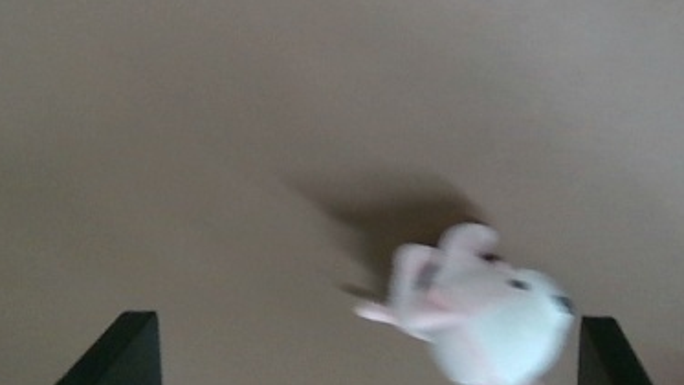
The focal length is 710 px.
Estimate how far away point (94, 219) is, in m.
0.62
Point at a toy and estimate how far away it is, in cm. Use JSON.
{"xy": [492, 321], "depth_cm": 60.5}
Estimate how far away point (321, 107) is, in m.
0.61
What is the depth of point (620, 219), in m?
0.70
